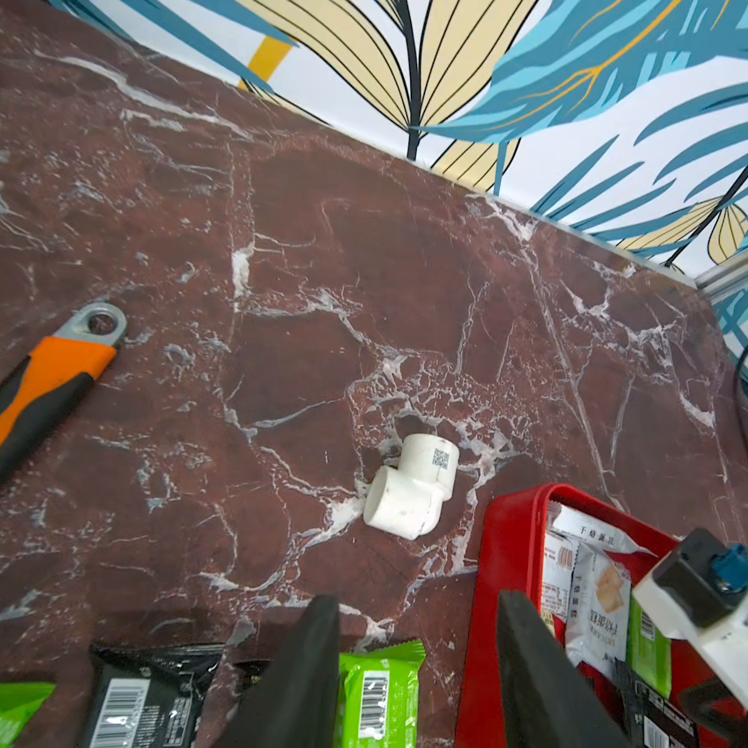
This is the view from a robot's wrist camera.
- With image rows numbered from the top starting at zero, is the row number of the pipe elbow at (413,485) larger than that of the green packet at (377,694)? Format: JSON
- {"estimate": "no"}
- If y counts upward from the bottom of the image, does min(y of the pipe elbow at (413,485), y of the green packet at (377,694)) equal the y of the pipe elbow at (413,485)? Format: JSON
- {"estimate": "no"}
